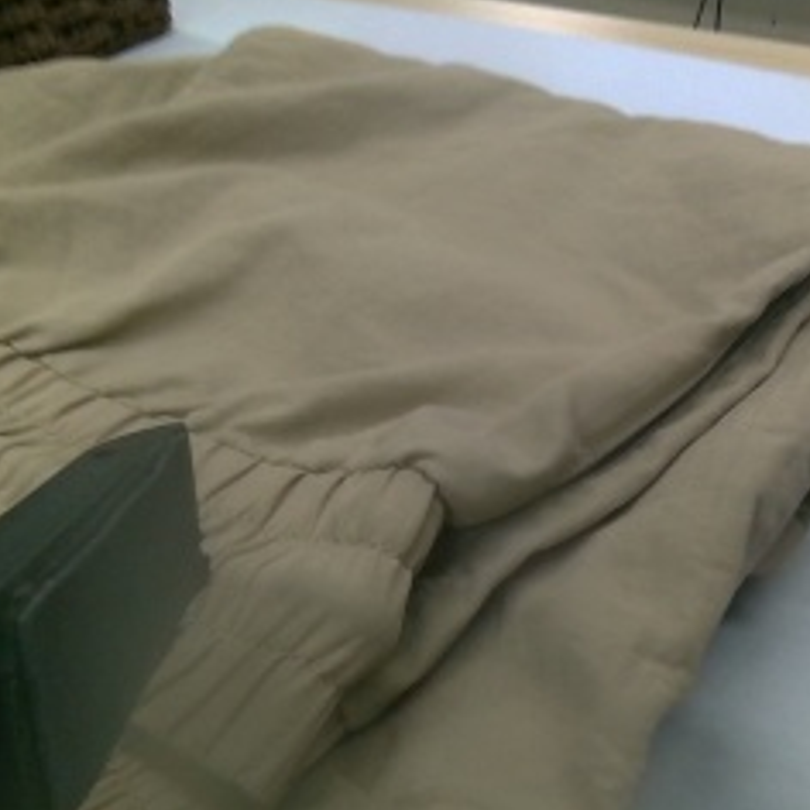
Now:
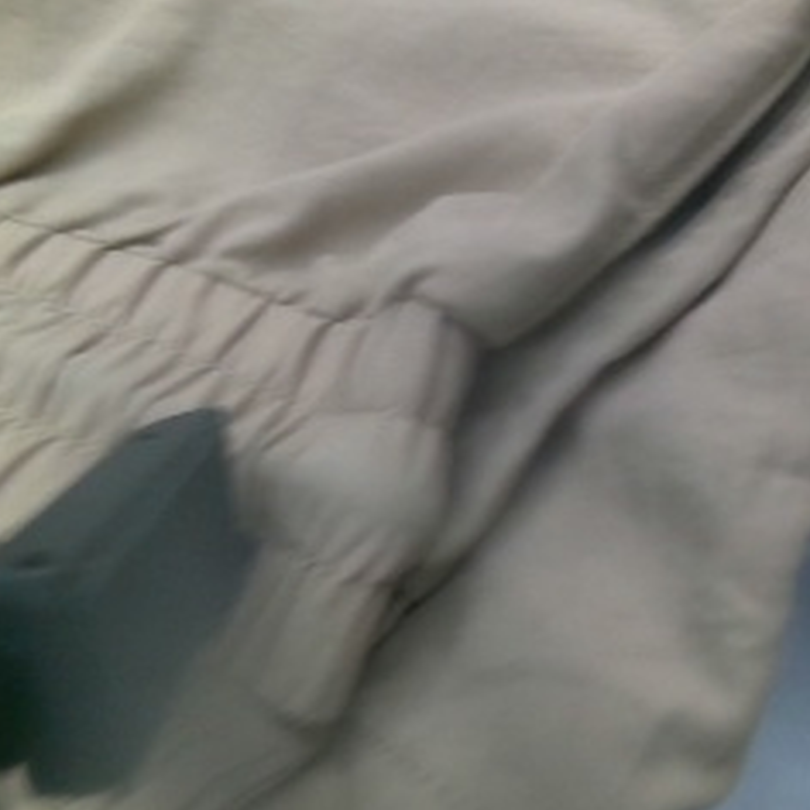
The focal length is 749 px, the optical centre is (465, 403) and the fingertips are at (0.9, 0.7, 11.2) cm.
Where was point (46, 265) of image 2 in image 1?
[87, 419]
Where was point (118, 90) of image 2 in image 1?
[176, 293]
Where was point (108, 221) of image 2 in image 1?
[146, 394]
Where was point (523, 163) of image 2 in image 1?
[488, 394]
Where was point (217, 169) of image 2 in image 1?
[244, 366]
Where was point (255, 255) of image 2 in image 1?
[261, 432]
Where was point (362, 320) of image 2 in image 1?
[336, 478]
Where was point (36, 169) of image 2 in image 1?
[96, 342]
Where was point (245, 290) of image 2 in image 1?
[244, 452]
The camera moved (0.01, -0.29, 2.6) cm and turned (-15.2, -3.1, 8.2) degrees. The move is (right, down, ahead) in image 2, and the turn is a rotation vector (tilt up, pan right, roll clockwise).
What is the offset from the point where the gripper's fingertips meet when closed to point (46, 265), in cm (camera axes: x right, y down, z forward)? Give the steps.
Same point in image 1: (87, 419)
Lens distortion: small
Corrected for the turn = (87, 419) rotated by (15.2, 3.1, -8.2) degrees = (121, 271)
Disparity in x = 121 - 46 = 75 px
Pixels from centre = 121 - 465 = -344 px
Depth = (focal length * move right - pixels from centre * move ahead) / disparity = (749 * 0.01 - (-344) * 2.6) / 75 = (7.49 - (-894.4)) / 75 = 901.89 / 75 = 12.0 cm
Right of the camera = (x - centre x) * depth / focal length = (46 - 465) * 12.0 / 749 = -6.7 cm
Down from the camera = (y - centre y) * depth / focal length = (265 - 403) * 12.0 / 749 = -2.2 cm
From the fingertips = (right, down, depth) - fingertips = (-6.7, -2.2, 12.0) - (0.9, 0.7, 11.2) = (-7.6, -2.9, 0.8) cm
Between the fingers? no
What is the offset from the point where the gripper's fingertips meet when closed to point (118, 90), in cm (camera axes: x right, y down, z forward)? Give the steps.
Same point in image 1: (176, 293)
Lens distortion: small
Corrected for the turn = (176, 293) rotated by (15.2, 3.1, -8.2) degrees = (175, 125)
Disparity in x = 175 - 118 = 57 px
Pixels from centre = 175 - 465 = -290 px
Depth = (focal length * move right - pixels from centre * move ahead) / disparity = (749 * 0.01 - (-290) * 2.6) / 57 = (7.49 - (-754)) / 57 = 761.49 / 57 = 13.4 cm
Right of the camera = (x - centre x) * depth / focal length = (118 - 465) * 13.4 / 749 = -6.2 cm
Down from the camera = (y - centre y) * depth / focal length = (90 - 403) * 13.4 / 749 = -5.6 cm
From the fingertips = (right, down, depth) - fingertips = (-6.2, -5.6, 13.4) - (0.9, 0.7, 11.2) = (-7.1, -6.3, 2.2) cm
Between the fingers? no
